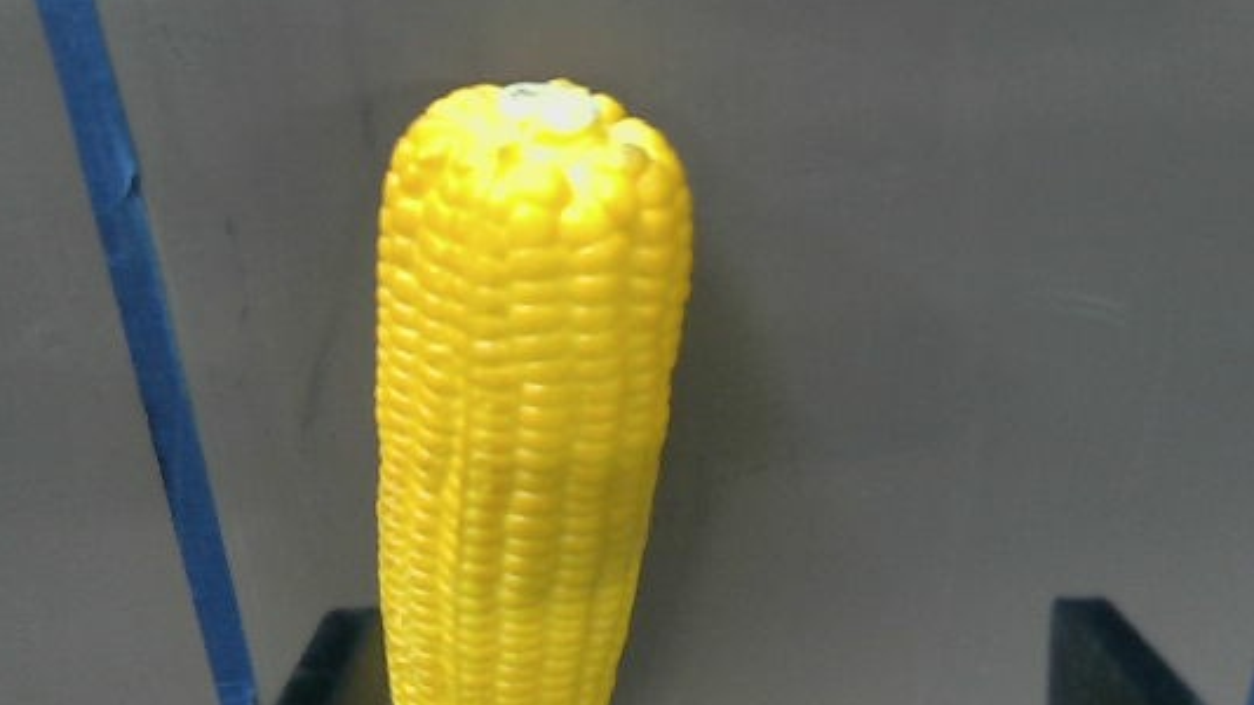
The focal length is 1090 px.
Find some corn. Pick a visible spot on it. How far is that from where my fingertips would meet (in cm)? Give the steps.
Where the fingertips would meet: at (707, 629), depth ≈ 16.0 cm
Corn: at (536, 205), depth ≈ 15.6 cm
Ahead = object depth − fingertip depth = 15.6 − 16.0 = -0.4 cm
Right of the fingertips ≈ -2.5 cm
Down from the fingertips ≈ -6.2 cm
Total distance = √(ahead² + right² + down²) = √((-0.4)² + (-2.5)² + (-6.2)²) = 6.7 cm
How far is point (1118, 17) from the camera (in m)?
0.19
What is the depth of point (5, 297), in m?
0.21
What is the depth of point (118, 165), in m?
0.20
